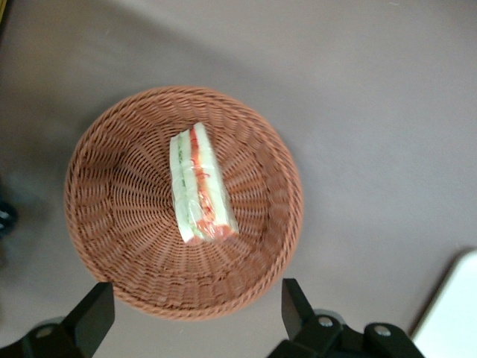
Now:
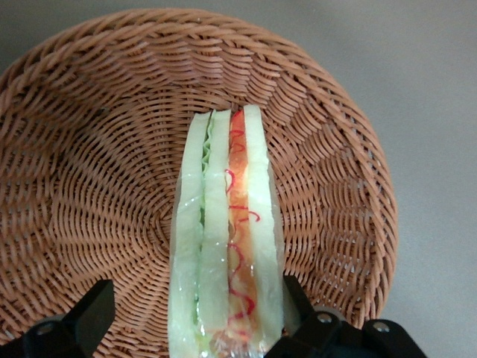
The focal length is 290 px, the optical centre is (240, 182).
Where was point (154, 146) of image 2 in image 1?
[156, 161]
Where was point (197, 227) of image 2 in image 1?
[182, 188]
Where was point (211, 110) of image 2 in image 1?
[179, 132]
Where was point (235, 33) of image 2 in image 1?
[175, 93]
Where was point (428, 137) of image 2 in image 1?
[310, 105]
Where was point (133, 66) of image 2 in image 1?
[132, 124]
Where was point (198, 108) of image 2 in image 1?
[172, 134]
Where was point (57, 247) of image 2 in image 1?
[122, 235]
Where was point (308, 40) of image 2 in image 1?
[221, 75]
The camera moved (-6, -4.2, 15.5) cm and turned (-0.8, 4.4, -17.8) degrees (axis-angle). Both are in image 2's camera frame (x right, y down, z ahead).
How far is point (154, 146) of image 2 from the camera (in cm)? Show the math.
Same point in image 1: (156, 161)
Lens distortion: small
With the camera's turn undone = (156, 161) rotated by (0.8, -4.4, 17.8) degrees = (143, 128)
Disparity in y = 128 - 146 = -18 px
Pixels from centre = 128 - 182 = -54 px
Depth = (focal length * move down - pixels from centre * move ahead) / disparity = (290 * (-4.2) - (-54) * 15.5) / (-18) = (-1218 - (-837)) / (-18) = -381 / (-18) = 21.2 cm
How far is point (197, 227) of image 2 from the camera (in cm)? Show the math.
Same point in image 1: (182, 188)
Lens distortion: small
With the camera's turn undone = (182, 188) rotated by (0.8, -4.4, 17.8) degrees = (160, 162)
Disparity in y = 162 - 227 = -65 px
Pixels from centre = 162 - 182 = -20 px
Depth = (focal length * move down - pixels from centre * move ahead) / disparity = (290 * (-4.2) - (-20) * 15.5) / (-65) = (-1218 - (-310)) / (-65) = -908 / (-65) = 14.0 cm
